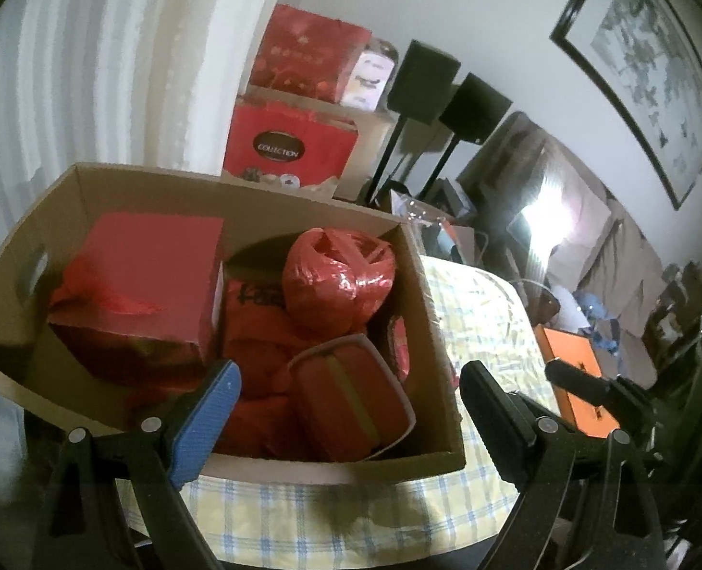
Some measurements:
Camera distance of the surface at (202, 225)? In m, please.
0.216m
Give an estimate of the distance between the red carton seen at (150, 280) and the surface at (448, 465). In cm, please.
22.4cm
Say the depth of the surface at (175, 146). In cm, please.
30.1cm
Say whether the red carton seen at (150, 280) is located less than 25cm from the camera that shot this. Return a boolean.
true
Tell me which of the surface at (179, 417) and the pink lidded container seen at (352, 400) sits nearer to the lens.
the surface at (179, 417)
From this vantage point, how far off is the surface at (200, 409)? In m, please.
0.076m
